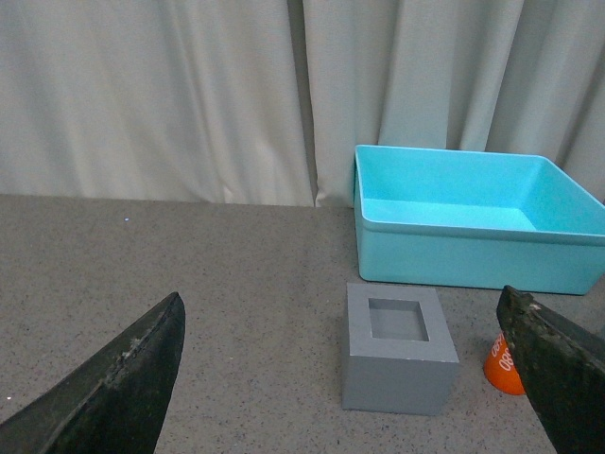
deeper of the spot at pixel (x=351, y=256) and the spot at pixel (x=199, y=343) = spot at pixel (x=351, y=256)
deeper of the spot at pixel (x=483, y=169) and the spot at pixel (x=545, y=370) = spot at pixel (x=483, y=169)
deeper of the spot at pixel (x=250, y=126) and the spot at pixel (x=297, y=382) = spot at pixel (x=250, y=126)
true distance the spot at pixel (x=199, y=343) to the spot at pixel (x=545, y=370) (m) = 0.383
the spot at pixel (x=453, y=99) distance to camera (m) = 0.591
